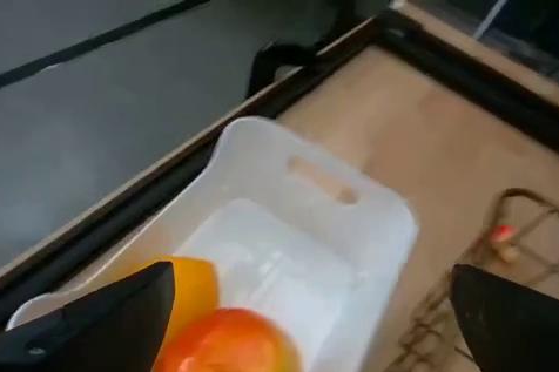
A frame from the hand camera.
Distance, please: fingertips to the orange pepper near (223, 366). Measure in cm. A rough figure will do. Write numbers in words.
Nine centimetres.
